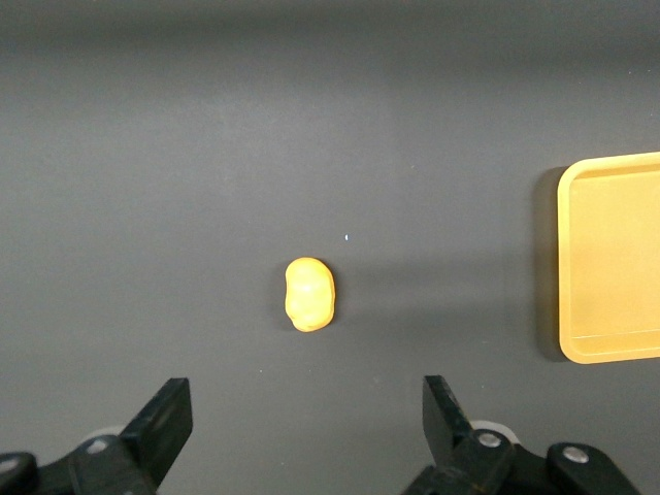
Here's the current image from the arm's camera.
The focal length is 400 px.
camera range to the point at (x=203, y=198) ... 513 millimetres
the point at (x=170, y=100) z-depth ... 495 millimetres
distance from camera to the point at (x=408, y=57) ... 487 millimetres
camera depth of the point at (x=188, y=271) ... 527 millimetres
the point at (x=169, y=345) camera range ... 542 millimetres
d(the point at (x=169, y=345), the point at (x=170, y=100)) ... 321 millimetres
the point at (x=70, y=263) depth ... 525 millimetres
estimated depth of the point at (x=501, y=283) ... 526 millimetres
